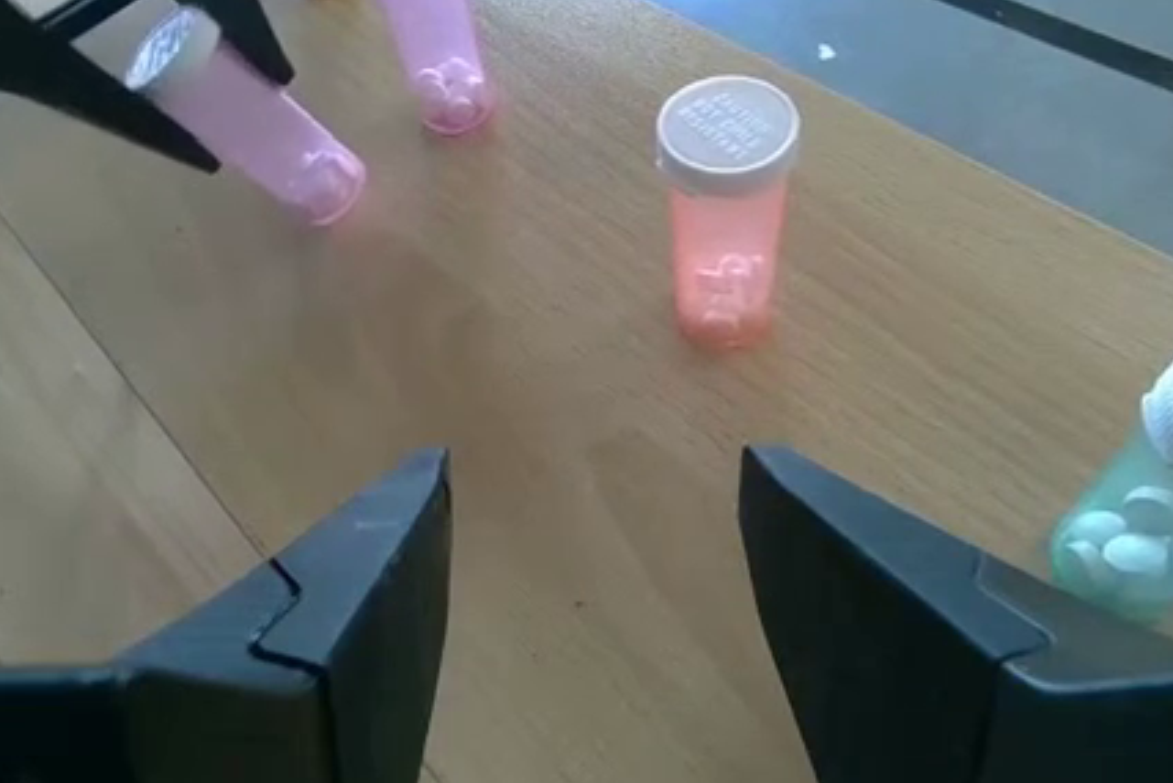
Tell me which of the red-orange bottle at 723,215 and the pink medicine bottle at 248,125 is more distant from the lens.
pink medicine bottle

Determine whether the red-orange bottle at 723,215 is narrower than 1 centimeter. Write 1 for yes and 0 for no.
0

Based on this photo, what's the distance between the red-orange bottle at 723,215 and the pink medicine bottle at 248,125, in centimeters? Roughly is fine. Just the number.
12

